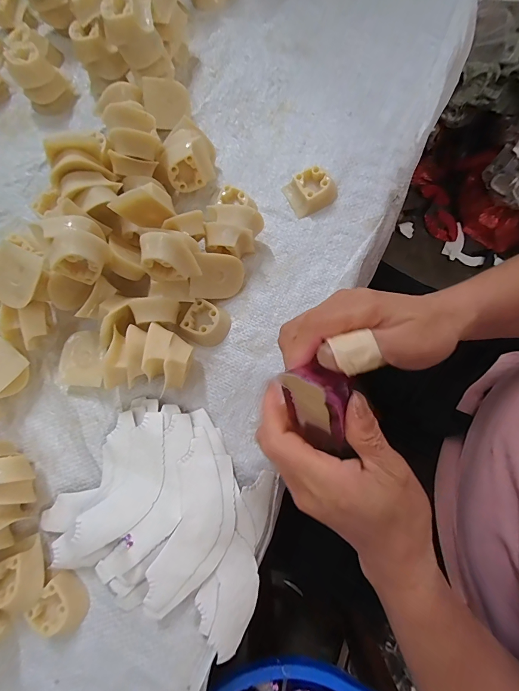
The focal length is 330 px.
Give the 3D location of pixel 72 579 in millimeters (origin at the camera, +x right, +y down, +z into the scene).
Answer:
(-144, 181, 256)

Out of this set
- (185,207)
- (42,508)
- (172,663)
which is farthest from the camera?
(185,207)

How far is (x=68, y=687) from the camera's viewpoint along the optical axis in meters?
0.241

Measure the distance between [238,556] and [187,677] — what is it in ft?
0.292

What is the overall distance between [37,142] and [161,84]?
5.88 inches

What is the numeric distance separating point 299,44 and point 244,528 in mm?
473

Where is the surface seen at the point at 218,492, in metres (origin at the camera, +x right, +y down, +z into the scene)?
(-0.031, 0.113, 0.255)

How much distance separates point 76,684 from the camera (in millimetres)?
241

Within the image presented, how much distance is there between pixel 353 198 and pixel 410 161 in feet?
0.235

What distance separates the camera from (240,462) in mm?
268

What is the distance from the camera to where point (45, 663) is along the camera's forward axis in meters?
0.249

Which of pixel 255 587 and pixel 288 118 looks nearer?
pixel 255 587

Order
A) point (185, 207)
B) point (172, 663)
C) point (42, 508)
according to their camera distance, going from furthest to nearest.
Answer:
point (185, 207) > point (42, 508) > point (172, 663)

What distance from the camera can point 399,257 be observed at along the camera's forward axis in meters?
1.059

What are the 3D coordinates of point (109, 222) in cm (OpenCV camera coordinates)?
(-12.7, -10.4, 28.0)

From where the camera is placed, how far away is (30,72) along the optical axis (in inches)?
12.58

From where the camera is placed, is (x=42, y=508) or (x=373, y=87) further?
(x=373, y=87)

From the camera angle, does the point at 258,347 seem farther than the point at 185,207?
No

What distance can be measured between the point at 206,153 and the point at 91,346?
0.650ft

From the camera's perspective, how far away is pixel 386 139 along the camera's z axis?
12.68 inches

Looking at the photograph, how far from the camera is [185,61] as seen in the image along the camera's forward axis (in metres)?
0.364

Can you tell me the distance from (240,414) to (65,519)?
156mm

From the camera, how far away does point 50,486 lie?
27.4 cm
